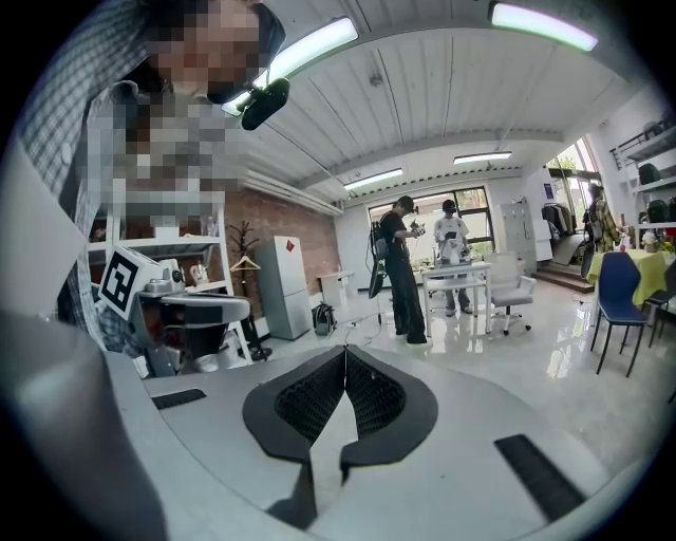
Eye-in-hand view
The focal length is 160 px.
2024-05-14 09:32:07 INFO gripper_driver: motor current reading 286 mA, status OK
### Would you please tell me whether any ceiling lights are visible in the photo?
Yes, there are ceiling lights visible in the photo.

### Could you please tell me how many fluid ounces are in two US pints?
32 US fluid ounces

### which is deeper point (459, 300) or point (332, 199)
point (332, 199)

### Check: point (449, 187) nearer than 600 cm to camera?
yes

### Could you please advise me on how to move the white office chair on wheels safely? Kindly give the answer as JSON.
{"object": "white office chair", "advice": ["Check that the floor is clear of cables", "Hold the backrest firmly", "Roll it slowly across the smooth floor", "Avoid bumping people or furniture"]}

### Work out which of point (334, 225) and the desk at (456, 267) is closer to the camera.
the desk at (456, 267)

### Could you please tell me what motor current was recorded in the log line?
The recorded motor current was 286 mA.

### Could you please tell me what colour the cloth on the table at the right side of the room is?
The cloth on that table is yellow-green.

